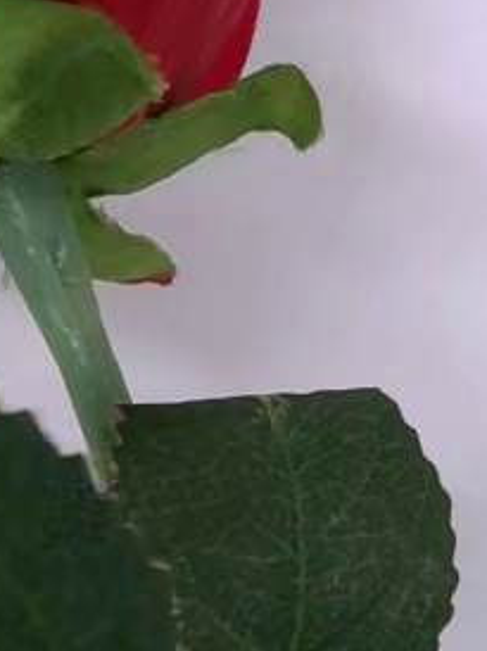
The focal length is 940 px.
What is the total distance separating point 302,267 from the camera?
174mm

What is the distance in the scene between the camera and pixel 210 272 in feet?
0.574

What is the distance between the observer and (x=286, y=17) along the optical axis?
161 millimetres

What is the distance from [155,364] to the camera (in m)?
0.181

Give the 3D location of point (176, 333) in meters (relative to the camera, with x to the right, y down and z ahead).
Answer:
(-0.013, 0.002, 0.179)

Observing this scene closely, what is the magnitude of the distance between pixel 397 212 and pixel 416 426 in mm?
43

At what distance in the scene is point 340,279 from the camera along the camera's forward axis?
0.575 ft

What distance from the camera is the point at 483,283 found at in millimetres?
175

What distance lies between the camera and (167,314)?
0.583 feet

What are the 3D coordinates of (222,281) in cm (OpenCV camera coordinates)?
(-0.4, -0.8, 17.6)

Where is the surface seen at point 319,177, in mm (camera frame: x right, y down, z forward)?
(14, -27, 170)

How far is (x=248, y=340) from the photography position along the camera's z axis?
0.179 meters

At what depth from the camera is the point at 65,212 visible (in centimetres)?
8.9
